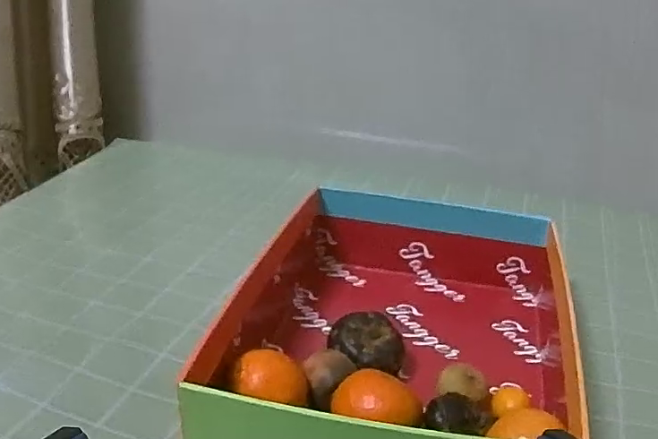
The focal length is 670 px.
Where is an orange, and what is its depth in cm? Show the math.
Position in the image: (376, 396)
Edges: (336, 388), (421, 403)
Span in pixels = sqrt((421 - 336)^2 + (403 - 388)^2) = 86 px
Actual span ≈ 3.9 cm
Distance from the camera = focal length * actual span / span in pixels = 670 * 3.9 / 86 = 30.4 cm
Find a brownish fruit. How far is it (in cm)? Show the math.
Position in the image: (366, 340)
Edges: (330, 331), (403, 346)
Span in pixels = sqrt((403 - 330)^2 + (346 - 331)^2) = 75 px
Actual span ≈ 4.1 cm
Distance from the camera = focal length * actual span / span in pixels = 670 * 4.1 / 75 = 36.6 cm
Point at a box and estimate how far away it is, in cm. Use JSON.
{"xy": [471, 287], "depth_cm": 45.9}
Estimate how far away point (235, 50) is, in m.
0.737
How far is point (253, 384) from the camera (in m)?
0.304
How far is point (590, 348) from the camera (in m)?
0.400
